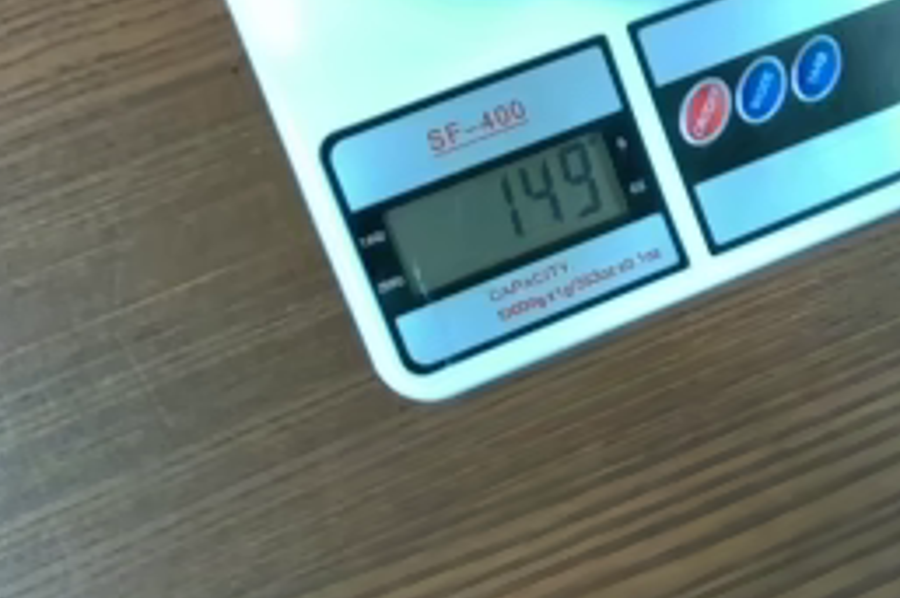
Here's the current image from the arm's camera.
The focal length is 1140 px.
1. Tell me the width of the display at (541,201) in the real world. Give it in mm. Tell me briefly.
The display at (541,201) measures 20 millimeters across.
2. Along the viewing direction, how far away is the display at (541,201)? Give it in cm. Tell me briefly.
The display at (541,201) appears at a camera distance of 25.2 centimeters.
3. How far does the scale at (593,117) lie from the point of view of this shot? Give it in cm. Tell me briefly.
The distance from the camera to the scale at (593,117) is 25.3 centimeters.
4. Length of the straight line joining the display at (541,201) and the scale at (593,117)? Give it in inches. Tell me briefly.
The 3D distance between the display at (541,201) and the scale at (593,117) comes to 0.9 inches.
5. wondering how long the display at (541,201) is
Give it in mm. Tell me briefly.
In the real world, the longest dimension of the display at (541,201) is about 50 millimeters.
